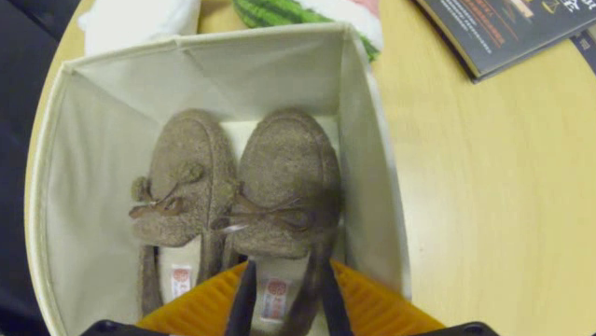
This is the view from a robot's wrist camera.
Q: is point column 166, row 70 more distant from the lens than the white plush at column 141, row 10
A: No
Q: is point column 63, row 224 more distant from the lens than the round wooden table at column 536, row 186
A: No
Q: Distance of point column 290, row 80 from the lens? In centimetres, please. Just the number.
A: 19.8
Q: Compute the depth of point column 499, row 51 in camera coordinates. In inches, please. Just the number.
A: 9.6
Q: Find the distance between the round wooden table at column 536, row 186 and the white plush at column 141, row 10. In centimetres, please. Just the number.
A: 48.0
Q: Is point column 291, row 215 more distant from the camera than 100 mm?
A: Yes
